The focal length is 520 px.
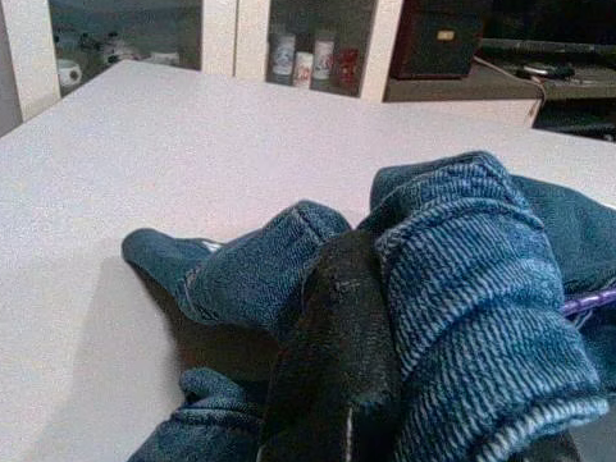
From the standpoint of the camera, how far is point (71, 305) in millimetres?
325

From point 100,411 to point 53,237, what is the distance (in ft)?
0.532

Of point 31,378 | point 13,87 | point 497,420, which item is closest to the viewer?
point 497,420

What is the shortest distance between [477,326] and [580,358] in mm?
13

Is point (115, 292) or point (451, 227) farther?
point (115, 292)

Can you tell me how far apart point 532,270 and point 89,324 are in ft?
0.973

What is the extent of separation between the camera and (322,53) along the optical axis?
1.067 m

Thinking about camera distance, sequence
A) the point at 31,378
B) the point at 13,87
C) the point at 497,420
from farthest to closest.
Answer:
the point at 13,87
the point at 31,378
the point at 497,420

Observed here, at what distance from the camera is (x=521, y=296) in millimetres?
64

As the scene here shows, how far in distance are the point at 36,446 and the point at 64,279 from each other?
0.121 meters

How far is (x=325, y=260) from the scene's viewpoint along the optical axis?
3.08 inches

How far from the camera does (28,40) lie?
2.696 feet

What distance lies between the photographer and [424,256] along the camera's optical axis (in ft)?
0.225

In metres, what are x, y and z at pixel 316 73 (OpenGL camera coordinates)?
(0.020, 0.334, -1.096)

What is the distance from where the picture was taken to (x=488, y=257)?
67 mm

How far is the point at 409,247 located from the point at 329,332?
0.016 meters

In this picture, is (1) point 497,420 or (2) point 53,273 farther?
(2) point 53,273

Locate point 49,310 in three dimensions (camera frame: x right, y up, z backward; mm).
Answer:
(-153, -47, -320)

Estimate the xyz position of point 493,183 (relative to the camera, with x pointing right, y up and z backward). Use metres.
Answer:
(0.030, 0.008, -0.082)

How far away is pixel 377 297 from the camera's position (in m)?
0.071

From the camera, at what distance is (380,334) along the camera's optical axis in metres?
0.065

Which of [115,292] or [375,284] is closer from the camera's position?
[375,284]

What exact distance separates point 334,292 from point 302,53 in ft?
3.393
